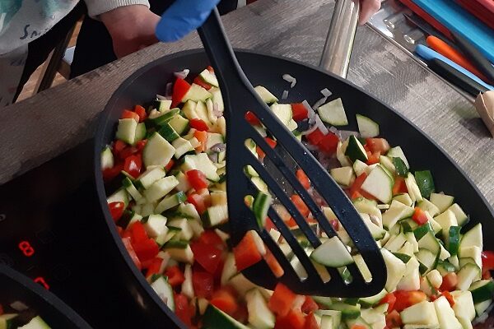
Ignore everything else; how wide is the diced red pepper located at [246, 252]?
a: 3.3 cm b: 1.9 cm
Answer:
b
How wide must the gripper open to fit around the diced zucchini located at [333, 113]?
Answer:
2.1 cm
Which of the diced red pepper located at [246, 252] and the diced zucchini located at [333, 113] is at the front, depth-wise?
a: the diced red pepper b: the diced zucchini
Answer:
a
